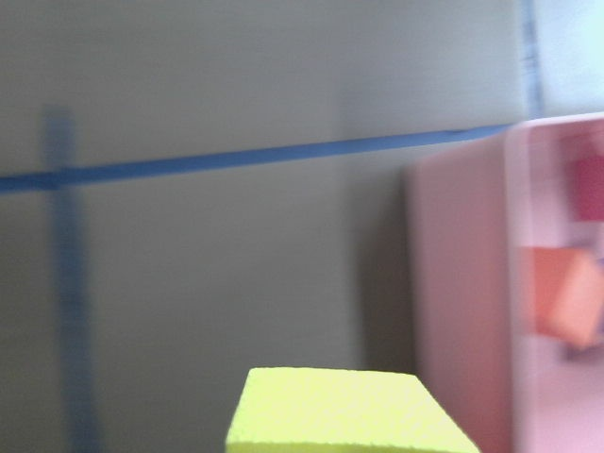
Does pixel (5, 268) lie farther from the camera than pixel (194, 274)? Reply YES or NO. NO
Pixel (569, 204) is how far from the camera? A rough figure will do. Roughly 433mm
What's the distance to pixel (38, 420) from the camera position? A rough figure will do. Roughly 238mm
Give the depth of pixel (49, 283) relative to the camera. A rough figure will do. Roughly 239mm
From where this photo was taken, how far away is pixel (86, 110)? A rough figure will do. Roughly 246mm
